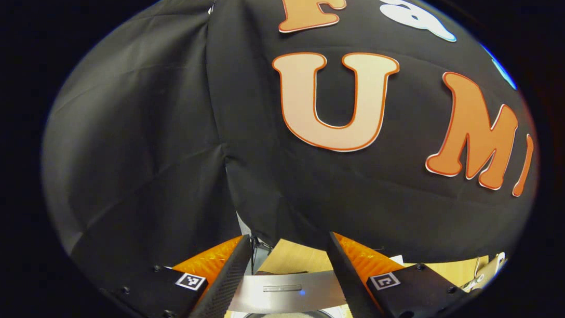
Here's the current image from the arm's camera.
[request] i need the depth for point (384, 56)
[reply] 26 centimetres.
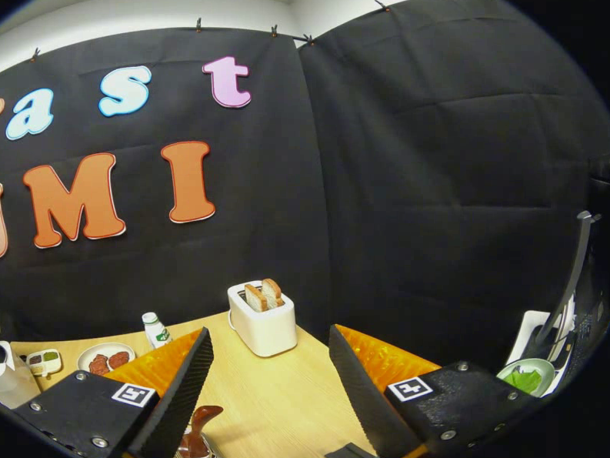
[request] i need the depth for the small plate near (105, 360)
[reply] 43 centimetres.
